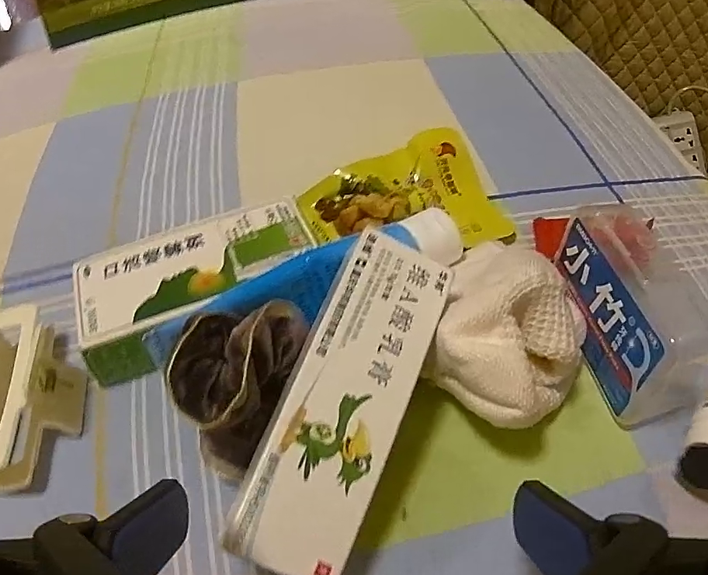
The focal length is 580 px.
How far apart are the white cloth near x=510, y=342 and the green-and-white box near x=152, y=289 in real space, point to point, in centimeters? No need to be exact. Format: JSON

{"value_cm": 15}

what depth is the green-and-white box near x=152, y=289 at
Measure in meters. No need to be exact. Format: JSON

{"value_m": 0.24}

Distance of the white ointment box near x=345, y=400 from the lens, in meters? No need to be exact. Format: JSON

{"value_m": 0.19}

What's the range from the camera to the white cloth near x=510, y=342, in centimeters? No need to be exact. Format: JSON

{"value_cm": 19}

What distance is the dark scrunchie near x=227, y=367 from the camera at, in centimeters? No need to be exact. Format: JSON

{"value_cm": 20}

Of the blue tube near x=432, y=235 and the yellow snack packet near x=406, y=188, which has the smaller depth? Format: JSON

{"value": "blue tube"}

